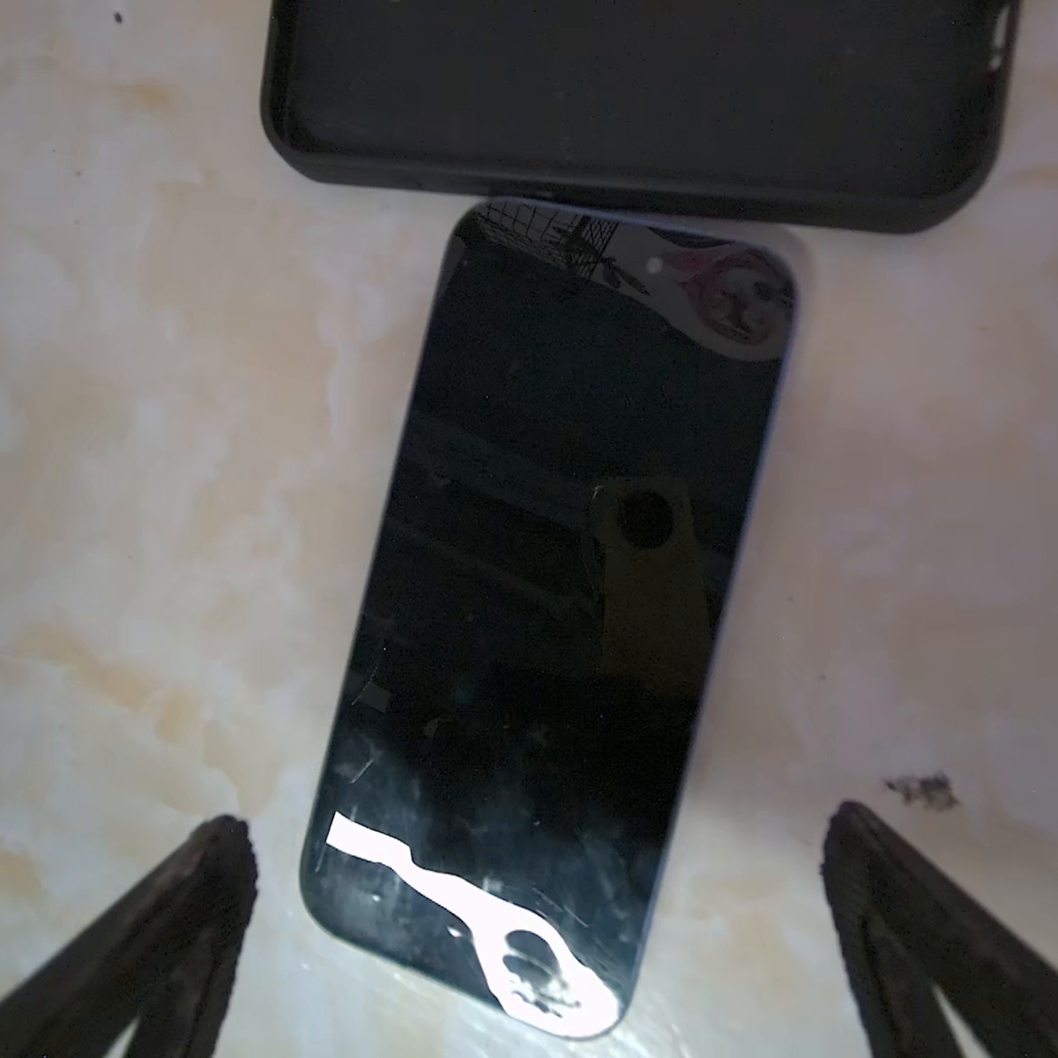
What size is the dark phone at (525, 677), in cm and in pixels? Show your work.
Real size ≈ 14.8 cm
Edges: (451, 985), (635, 221)
Size in the image = √((635 - 451)² + (985 - 221)²) = 786 px
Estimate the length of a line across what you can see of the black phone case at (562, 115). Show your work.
Real size ≈ 15.1 cm
Edges: (263, 115), (1002, 115)
Size in the image = 1002 - 263 = 739 px
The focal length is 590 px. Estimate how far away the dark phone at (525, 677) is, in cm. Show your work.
Distance = focal length × real size / size in the image = 590 × 14.8 / 786 = 11.1 cm
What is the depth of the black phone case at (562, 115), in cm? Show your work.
Distance = focal length × real size / size in the image = 590 × 15.1 / 739 = 12.1 cm
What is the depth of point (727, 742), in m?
0.12
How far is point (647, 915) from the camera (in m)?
0.11
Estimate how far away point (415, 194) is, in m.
0.13
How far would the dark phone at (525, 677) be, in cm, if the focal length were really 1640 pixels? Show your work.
Distance = focal length × real size / size in the image = 1640 × 14.8 / 786 = 30.9 cm
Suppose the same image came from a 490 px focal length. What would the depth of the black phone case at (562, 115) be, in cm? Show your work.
Distance = focal length × real size / size in the image = 490 × 15.1 / 739 = 10.0 cm
